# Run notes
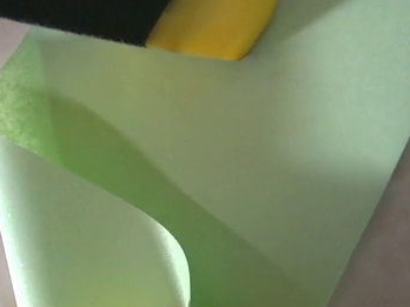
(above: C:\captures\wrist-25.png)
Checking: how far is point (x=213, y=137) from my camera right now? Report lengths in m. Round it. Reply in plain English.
Approximately 0.10 meters.

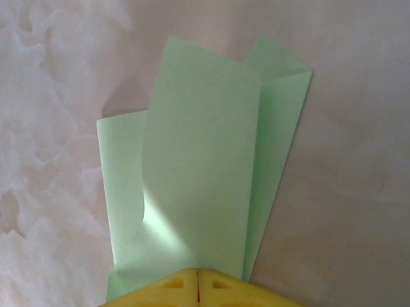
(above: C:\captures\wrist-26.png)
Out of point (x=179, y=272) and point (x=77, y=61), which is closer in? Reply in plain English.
Point (x=179, y=272) is nearer the lens.

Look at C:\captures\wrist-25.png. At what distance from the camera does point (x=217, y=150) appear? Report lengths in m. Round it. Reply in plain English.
0.10 meters from the camera.

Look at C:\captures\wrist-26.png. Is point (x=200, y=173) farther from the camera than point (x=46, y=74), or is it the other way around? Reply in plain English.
Point (x=46, y=74) lies farther out.

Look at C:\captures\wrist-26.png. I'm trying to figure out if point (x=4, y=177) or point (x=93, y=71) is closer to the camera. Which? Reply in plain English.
Point (x=93, y=71) is nearer.

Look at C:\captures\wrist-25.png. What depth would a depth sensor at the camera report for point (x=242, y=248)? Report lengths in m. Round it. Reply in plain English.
Looks like 0.10 meters.

